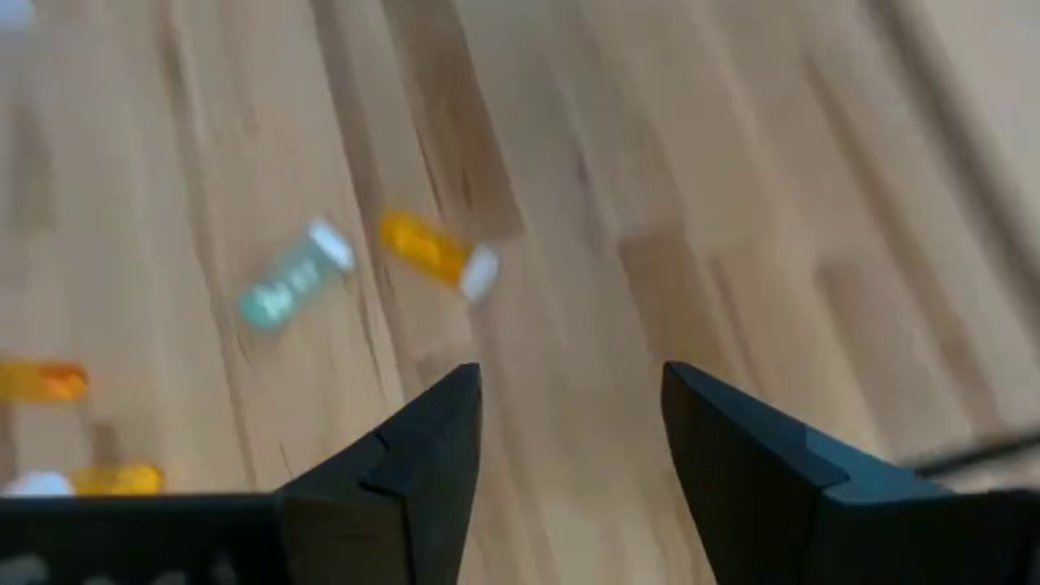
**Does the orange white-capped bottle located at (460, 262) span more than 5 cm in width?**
no

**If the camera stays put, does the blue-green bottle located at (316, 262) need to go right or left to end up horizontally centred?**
right

